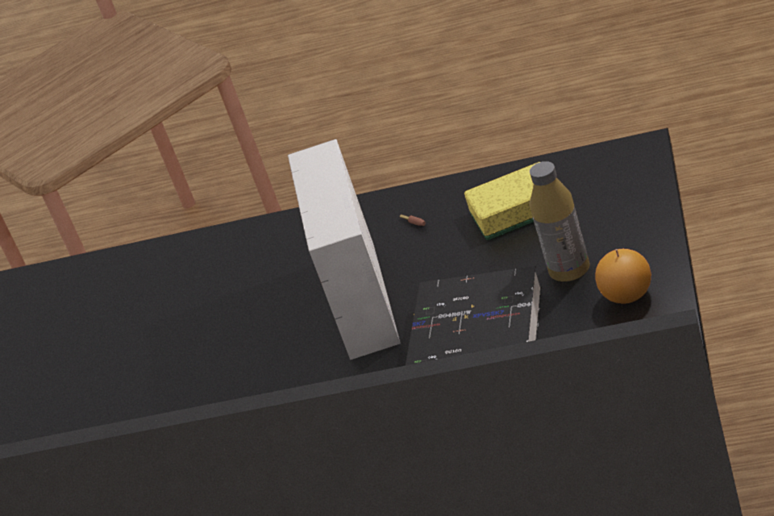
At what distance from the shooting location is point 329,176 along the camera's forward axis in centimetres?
225.1

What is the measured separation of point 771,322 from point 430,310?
39.93 inches

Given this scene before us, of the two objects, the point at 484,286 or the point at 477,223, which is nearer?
the point at 484,286

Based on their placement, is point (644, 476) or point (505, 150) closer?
point (644, 476)

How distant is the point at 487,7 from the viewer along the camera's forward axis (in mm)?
4136

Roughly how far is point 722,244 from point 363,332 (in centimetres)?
120.1

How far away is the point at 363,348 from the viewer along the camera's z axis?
222.8 centimetres

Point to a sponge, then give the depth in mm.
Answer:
(501,203), 2342 mm

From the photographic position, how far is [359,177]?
3.731 metres

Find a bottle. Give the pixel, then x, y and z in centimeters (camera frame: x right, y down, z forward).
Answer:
[557, 225], at (20.2, -3.9, 219.1)

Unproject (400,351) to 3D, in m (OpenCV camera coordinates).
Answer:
(0.016, 0.112, 2.223)

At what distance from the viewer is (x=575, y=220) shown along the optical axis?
2.204 m

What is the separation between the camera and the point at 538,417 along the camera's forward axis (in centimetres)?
169.8

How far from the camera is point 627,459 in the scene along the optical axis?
172.7cm

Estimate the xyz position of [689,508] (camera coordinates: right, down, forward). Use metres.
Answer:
(0.288, 0.238, 1.762)

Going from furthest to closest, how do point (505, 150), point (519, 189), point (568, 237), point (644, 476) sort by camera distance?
point (505, 150) → point (519, 189) → point (568, 237) → point (644, 476)

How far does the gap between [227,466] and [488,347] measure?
1.560 ft

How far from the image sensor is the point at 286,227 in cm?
250.1

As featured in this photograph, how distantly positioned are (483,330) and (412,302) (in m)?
0.161
